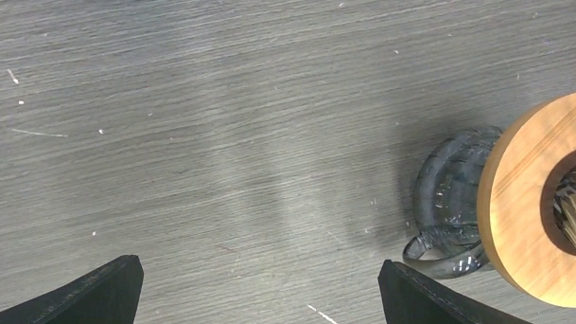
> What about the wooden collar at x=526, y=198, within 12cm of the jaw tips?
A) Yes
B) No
B) No
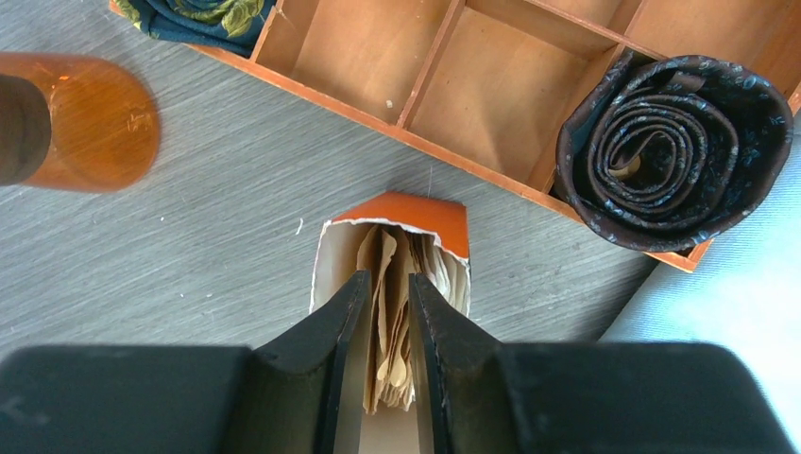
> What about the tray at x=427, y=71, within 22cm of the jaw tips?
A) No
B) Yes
B) Yes
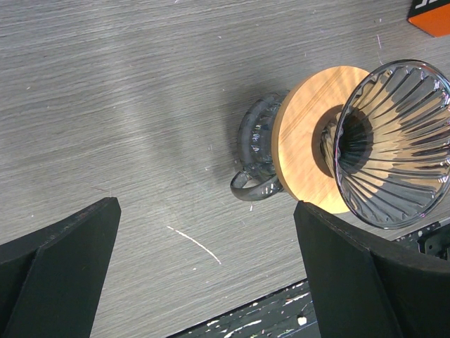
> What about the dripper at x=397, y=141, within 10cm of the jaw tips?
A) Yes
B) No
B) No
